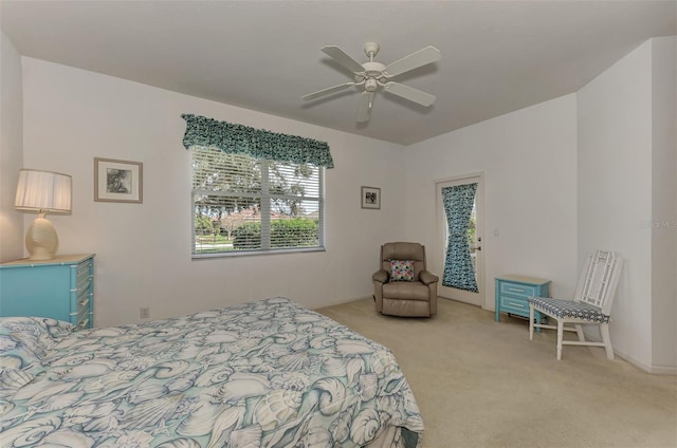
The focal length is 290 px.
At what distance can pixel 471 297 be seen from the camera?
4.48m

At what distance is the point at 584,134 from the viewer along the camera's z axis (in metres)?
3.23

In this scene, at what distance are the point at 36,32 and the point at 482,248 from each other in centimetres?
527

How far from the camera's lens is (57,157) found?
2.74m

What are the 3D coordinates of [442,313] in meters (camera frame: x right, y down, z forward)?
(1.45, 1.24, 4.05)

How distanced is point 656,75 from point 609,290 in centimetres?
185

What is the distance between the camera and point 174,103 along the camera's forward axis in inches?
130

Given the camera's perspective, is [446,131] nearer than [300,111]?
No

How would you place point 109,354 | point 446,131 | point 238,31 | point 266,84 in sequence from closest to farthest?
point 109,354 < point 238,31 < point 266,84 < point 446,131

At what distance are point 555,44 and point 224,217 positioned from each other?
3759 millimetres

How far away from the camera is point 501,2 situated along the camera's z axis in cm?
197

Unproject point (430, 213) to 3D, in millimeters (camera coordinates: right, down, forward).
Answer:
(1580, -174, 5047)

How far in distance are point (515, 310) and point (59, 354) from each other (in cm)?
413

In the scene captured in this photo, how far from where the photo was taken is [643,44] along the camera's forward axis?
2457 mm

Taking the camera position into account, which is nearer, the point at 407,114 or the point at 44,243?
the point at 44,243

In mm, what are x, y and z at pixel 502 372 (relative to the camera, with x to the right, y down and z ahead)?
(1378, 1245, 2449)

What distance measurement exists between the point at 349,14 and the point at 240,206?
253 cm

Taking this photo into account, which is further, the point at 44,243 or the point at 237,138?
the point at 237,138

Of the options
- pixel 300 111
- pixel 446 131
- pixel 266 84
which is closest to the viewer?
pixel 266 84

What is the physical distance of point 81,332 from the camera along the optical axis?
1.81 meters

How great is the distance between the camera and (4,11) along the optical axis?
203 centimetres

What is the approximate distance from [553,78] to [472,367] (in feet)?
9.81

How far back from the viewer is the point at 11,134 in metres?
2.41
